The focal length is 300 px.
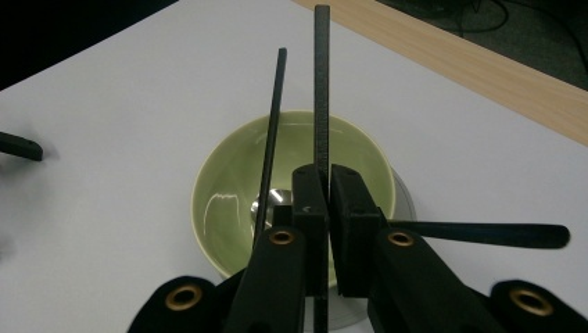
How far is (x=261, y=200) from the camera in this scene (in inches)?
6.87

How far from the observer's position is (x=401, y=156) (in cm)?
26.7

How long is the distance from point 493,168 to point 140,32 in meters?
0.45

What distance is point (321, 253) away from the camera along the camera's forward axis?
7.6 cm

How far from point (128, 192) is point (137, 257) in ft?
0.21

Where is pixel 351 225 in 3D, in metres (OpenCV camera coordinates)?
(0.014, 0.014, 0.072)

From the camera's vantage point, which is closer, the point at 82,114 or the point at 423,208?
the point at 423,208

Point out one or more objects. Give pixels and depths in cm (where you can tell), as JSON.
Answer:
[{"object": "held stick", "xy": [321, 89]}, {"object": "bowl", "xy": [229, 201], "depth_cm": 21.8}]

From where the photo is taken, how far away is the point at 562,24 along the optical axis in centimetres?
140.6

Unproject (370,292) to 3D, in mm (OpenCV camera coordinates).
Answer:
(19, 31, 74)

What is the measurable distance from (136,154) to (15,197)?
0.379 ft

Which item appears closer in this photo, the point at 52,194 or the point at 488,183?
the point at 488,183

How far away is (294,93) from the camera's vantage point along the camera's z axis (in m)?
0.32

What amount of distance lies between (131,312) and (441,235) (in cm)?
21.6

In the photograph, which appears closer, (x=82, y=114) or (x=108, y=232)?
(x=108, y=232)

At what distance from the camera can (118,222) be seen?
25.7cm

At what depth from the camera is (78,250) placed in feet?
0.81

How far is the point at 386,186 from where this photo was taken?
180mm
